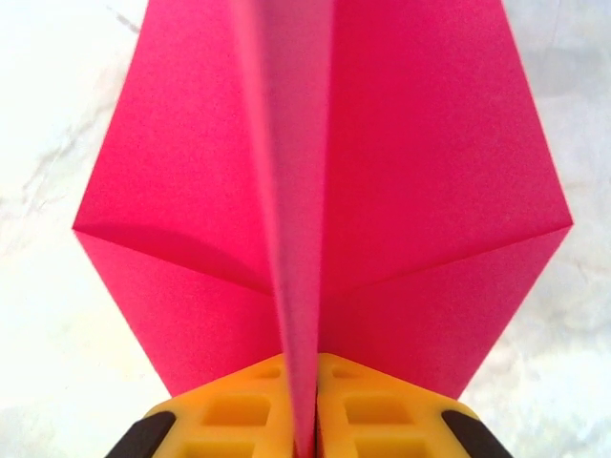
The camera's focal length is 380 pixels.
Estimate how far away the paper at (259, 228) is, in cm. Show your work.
Real span ~ 12.0 cm
Opposite edges: (74, 228), (568, 228)
Apparent span = 568 - 74 = 494 px
Distance from the camera = focal length * real span / apparent span = 380 * 12.0 / 494 = 9.2 cm
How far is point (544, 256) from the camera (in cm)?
8.7
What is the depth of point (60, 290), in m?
0.130
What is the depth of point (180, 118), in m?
0.091
